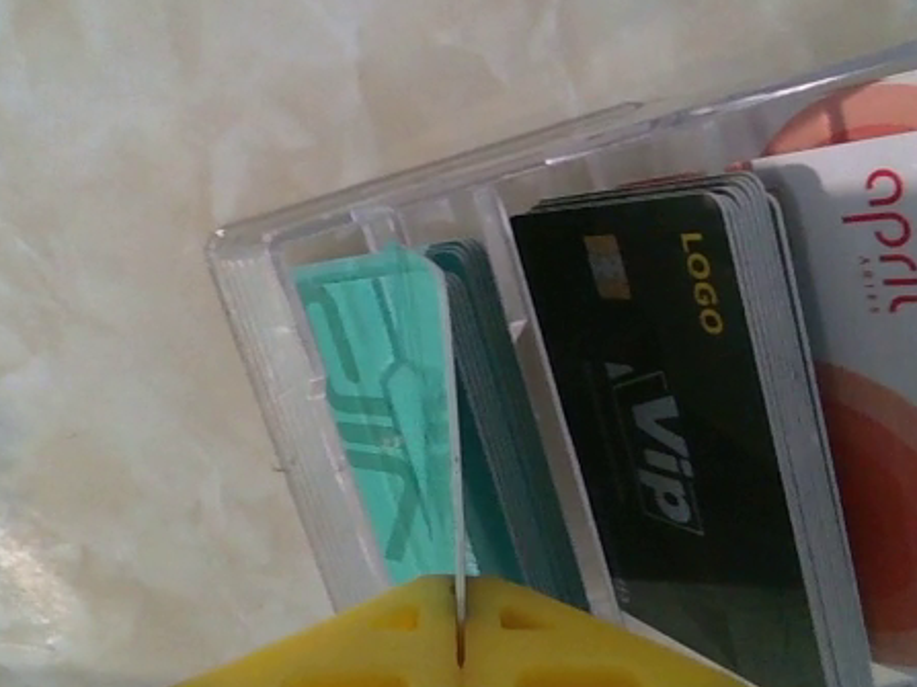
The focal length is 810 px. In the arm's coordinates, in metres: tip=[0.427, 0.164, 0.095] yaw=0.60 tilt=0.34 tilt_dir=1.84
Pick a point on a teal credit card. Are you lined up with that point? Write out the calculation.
Teal credit card: pixel (384, 411)
Spot straight below the gripper: (421, 492)
Offset right in the image ≈ -0.006 m
Offset up in the image ≈ 0.014 m
Image right, in the arm's axes = (cos(yaw), sin(yaw)) = (cos(0.60), sin(0.60)) = (0.825, 0.565)
Image up, in the arm's axes = (-sin(yaw), cos(yaw)) = (-0.565, 0.825)
Move = offset right × image right + offset up × image up = -0.006 × (0.825, 0.565) + 0.014 × (-0.565, 0.825) = (-0.013, 0.008) m
Target = tip + move = (0.427, 0.164) + (-0.013, 0.008) = (0.414, 0.172) m
Distance to move = √((-0.013)² + 0.008²) = 0.015 m
Lined up (within 0.02 m)? 0.015 < 0.02, so yes
